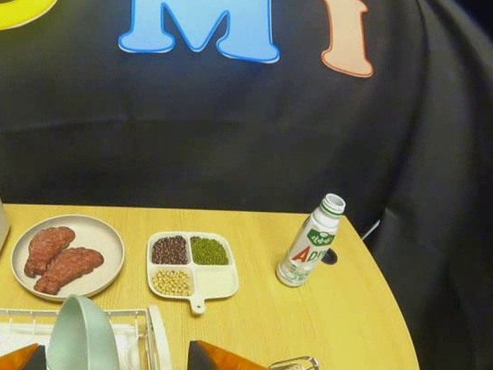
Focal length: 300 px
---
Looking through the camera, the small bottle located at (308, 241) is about 0.46 m away.
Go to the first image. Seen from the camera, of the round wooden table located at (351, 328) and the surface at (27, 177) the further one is the surface at (27, 177).
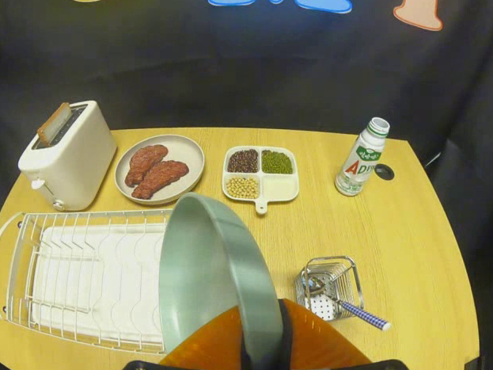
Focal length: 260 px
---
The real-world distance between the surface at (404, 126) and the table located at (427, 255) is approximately 0.51 m.
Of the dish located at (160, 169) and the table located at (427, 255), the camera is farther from the dish.
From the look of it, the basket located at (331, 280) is 0.36 m from the camera.
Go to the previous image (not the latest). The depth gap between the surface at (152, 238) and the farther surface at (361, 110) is 0.23 m.
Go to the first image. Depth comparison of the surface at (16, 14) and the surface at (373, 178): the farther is the surface at (373, 178).
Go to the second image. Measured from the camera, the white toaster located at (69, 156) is 0.39 m away.
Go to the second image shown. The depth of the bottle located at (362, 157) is 0.41 m.
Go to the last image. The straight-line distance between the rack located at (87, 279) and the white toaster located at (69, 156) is 0.25 m.
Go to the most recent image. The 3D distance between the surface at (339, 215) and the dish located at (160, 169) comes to 0.38 m.
